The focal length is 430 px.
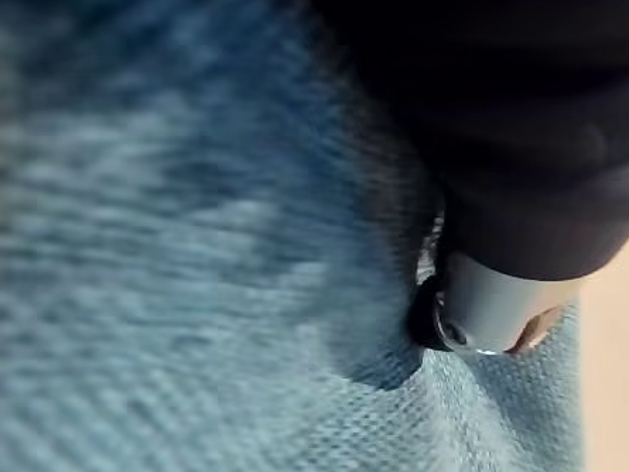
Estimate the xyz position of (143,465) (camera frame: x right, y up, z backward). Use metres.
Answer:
(-0.027, -0.036, -0.070)

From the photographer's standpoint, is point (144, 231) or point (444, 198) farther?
point (444, 198)

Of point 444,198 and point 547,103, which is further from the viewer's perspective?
point 444,198

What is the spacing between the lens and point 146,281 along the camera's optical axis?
68 millimetres

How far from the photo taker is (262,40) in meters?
0.075

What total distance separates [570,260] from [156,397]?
8.3 cm

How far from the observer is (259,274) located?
82 mm

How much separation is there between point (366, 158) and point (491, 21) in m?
0.041

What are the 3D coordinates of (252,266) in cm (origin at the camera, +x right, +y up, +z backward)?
(-1.2, -0.6, -8.0)

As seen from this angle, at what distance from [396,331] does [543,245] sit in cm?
4.5

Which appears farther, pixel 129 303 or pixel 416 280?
pixel 416 280

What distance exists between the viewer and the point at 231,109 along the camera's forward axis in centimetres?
7.2

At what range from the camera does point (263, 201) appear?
79 mm

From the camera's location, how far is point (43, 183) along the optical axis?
0.057m

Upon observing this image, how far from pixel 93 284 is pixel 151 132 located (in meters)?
0.024

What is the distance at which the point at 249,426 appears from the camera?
8.8 centimetres

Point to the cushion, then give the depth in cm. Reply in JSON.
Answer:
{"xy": [137, 290], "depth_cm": 6.7}

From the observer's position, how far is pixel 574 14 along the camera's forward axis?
0.054 m
